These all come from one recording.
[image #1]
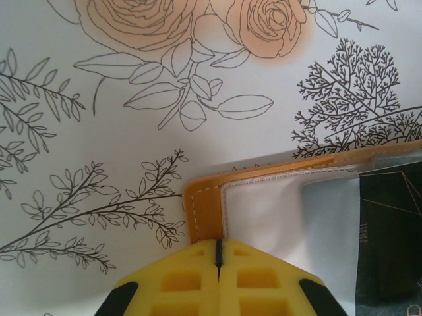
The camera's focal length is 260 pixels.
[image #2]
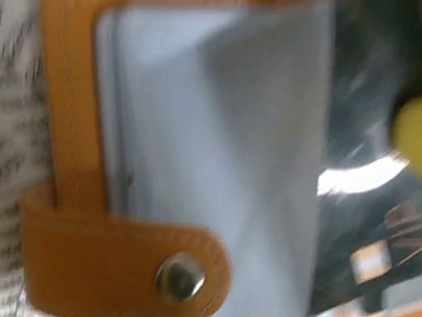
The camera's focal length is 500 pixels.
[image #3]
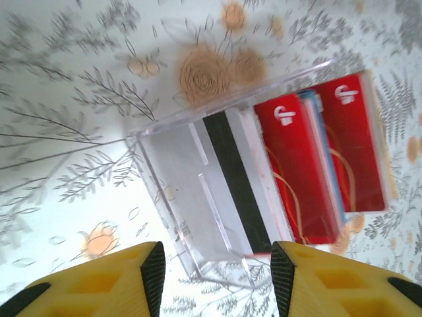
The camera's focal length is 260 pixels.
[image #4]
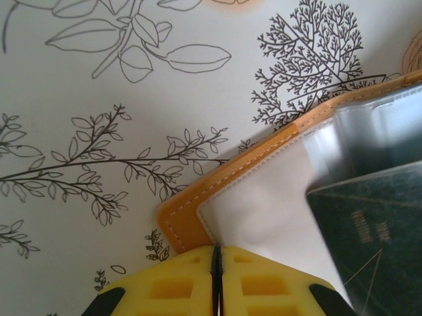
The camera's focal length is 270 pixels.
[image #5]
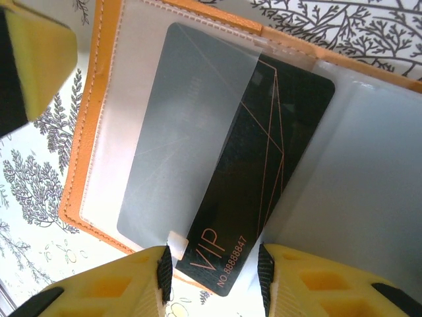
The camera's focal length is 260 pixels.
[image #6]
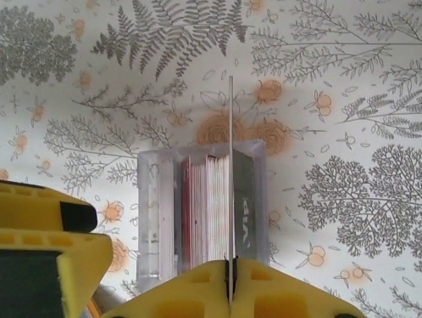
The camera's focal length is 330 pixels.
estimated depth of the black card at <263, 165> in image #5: 9 cm
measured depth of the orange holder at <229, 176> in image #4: 9 cm
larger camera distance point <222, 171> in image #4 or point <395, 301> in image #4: point <395, 301> in image #4
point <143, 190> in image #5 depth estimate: 11 cm
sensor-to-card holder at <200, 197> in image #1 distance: 9 cm
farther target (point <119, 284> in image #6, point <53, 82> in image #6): point <53, 82> in image #6
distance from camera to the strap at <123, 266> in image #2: 10 cm
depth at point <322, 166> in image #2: 13 cm
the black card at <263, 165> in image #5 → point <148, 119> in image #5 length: 5 cm
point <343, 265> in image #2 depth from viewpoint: 14 cm
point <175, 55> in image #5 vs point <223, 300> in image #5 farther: point <223, 300> in image #5
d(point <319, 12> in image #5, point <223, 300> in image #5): 12 cm
